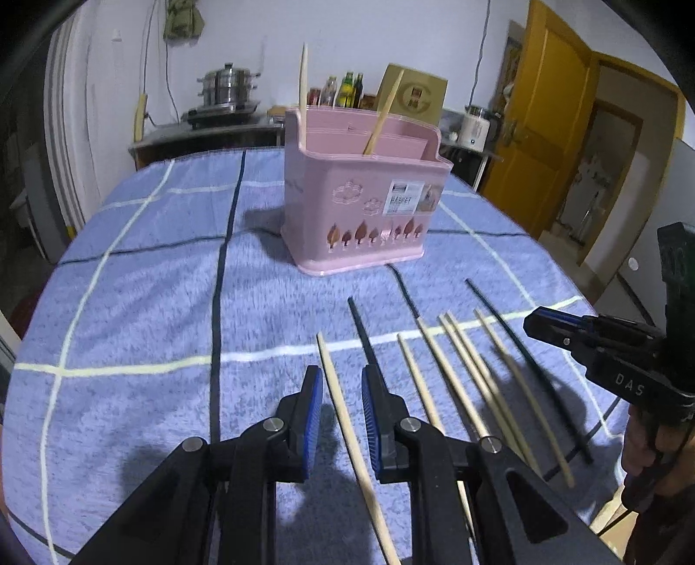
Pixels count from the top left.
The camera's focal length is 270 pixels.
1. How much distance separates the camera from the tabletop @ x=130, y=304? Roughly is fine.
approximately 18 cm
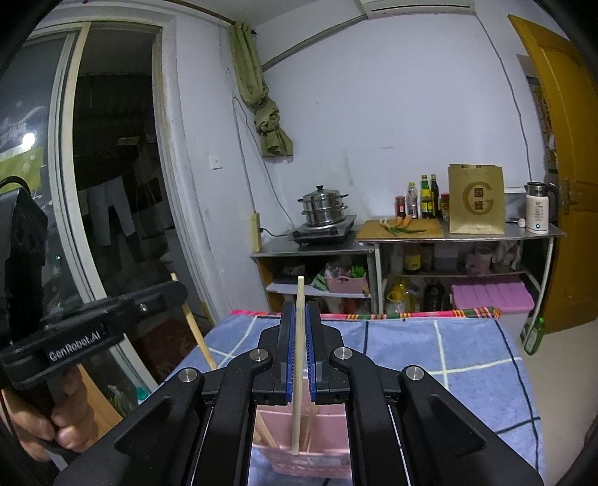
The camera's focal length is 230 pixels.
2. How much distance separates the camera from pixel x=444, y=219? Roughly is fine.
approximately 111 cm
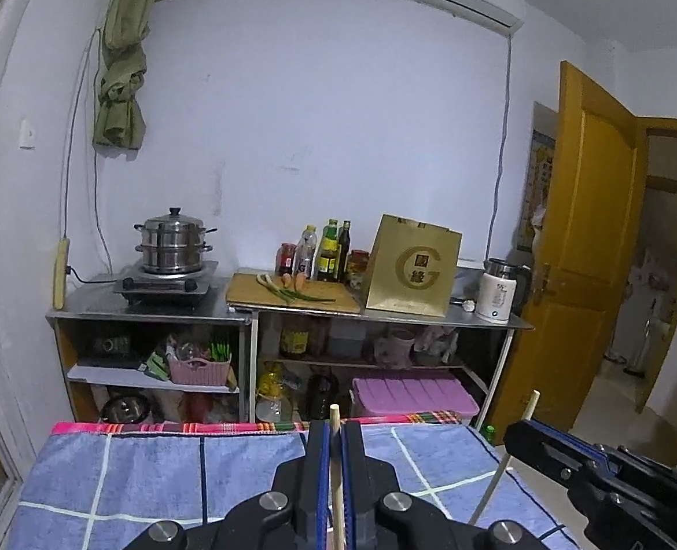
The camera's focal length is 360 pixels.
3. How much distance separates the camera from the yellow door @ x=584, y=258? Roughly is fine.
approximately 141 cm
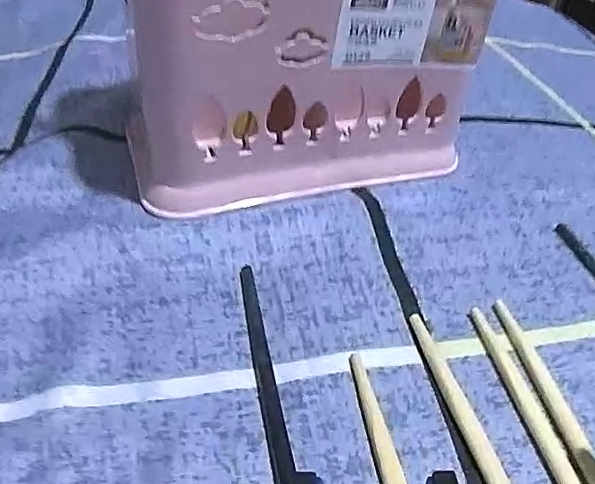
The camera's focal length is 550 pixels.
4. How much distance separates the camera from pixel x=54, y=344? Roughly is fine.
approximately 16 cm
